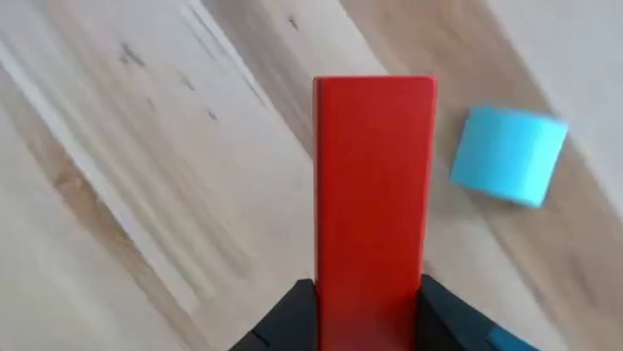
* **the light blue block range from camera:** 145 mm
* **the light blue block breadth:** 35 mm
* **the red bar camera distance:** 85 mm
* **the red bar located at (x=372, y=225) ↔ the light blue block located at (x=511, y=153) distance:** 87 mm
